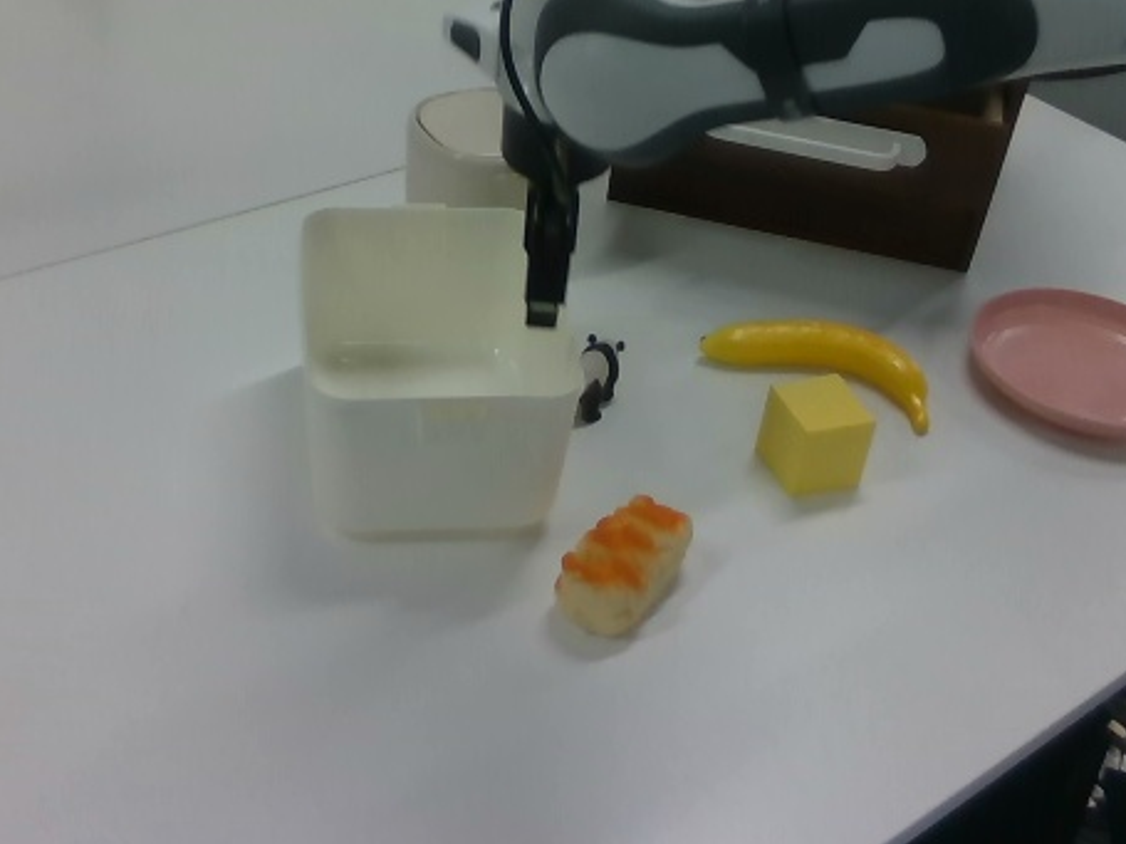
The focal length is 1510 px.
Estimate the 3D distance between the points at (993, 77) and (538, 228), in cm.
34.1
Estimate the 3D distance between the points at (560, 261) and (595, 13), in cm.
23.8
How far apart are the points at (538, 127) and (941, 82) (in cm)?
30.7
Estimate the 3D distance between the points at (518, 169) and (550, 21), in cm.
20.0
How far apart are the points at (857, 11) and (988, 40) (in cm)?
5.8
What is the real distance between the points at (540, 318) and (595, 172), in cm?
11.3
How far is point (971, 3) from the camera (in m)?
0.653
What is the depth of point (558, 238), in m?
0.944
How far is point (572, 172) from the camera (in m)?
0.947
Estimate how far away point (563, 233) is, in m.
0.944
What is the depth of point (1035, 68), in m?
0.674
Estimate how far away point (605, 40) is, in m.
0.744
